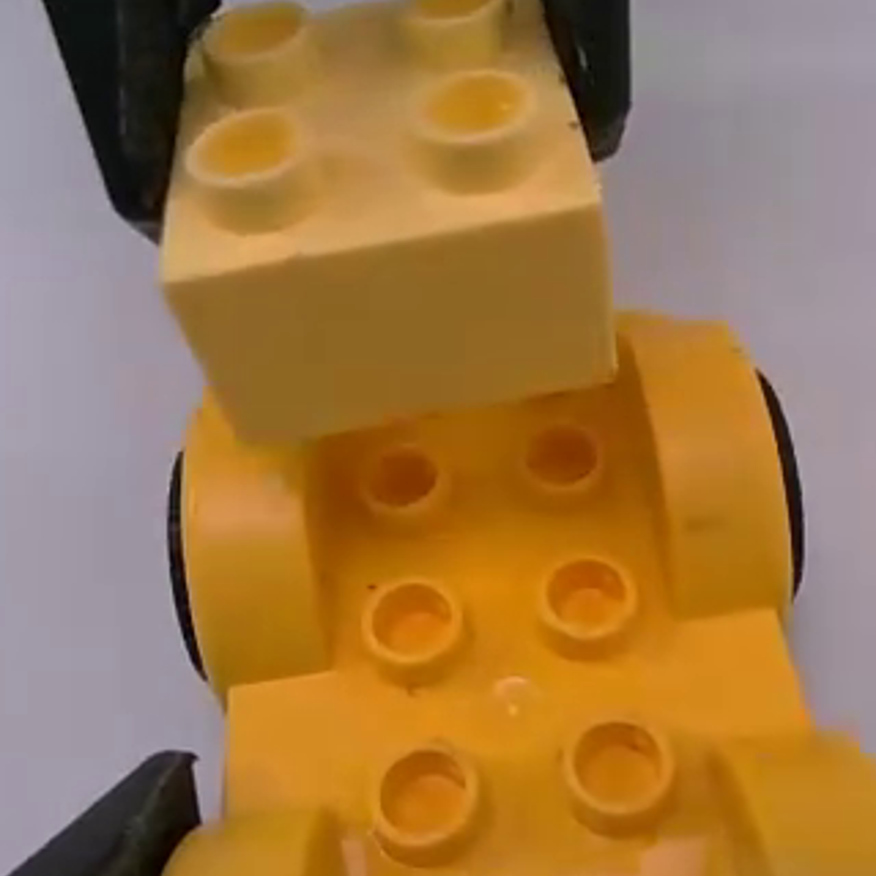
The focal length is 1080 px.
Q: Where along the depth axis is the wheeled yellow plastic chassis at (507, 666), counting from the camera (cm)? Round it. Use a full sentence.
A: The wheeled yellow plastic chassis at (507, 666) is at a depth of 9 cm.
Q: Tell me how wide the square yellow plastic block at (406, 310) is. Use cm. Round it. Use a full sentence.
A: The square yellow plastic block at (406, 310) is approximately 3 cm in width.
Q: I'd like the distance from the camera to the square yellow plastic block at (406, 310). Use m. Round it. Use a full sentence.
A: The camera sees the square yellow plastic block at (406, 310) at a depth of 0.08 m.
